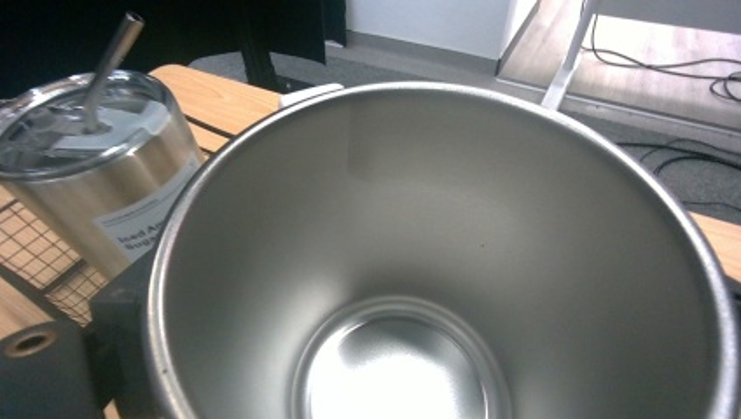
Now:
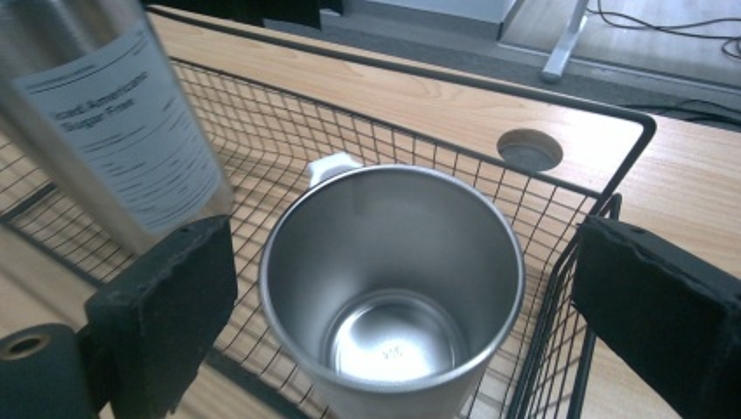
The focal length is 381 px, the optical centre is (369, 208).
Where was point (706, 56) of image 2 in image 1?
[696, 96]
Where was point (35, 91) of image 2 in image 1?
[109, 224]
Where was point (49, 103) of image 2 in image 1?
[118, 231]
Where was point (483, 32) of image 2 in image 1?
[481, 67]
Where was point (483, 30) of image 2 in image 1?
[481, 65]
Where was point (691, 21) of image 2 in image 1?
[680, 61]
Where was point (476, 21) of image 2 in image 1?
[475, 57]
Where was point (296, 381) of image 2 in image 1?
out of view
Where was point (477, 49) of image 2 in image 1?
[476, 84]
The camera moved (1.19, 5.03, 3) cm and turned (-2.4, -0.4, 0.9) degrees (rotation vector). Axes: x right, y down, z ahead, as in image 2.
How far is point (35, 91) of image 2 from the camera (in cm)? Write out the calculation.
In image 1: (109, 224)
Lens distortion: small
Without the rotation = (109, 224) rotated by (2.4, 0.4, -0.9) degrees = (113, 212)
Parallax in y = 212 - 91 = 121 px
Pixels from centre = 212 - 208 = 4 px
Depth = (focal length * move down - pixels from centre * move ahead) / parallax = (381 * 5.03 - 4 * 3) / 121 = (1916.43 - 12) / 121 = 1904.43 / 121 = 15.7 cm
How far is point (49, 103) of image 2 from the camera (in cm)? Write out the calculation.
In image 1: (118, 231)
Lens distortion: small
Without the rotation = (118, 231) rotated by (2.4, 0.4, -0.9) degrees = (123, 219)
Parallax in y = 219 - 103 = 116 px
Pixels from centre = 219 - 208 = 11 px
Depth = (focal length * move down - pixels from centre * move ahead) / parallax = (381 * 5.03 - 11 * 3) / 116 = (1916.43 - 33) / 116 = 1883.43 / 116 = 16.2 cm
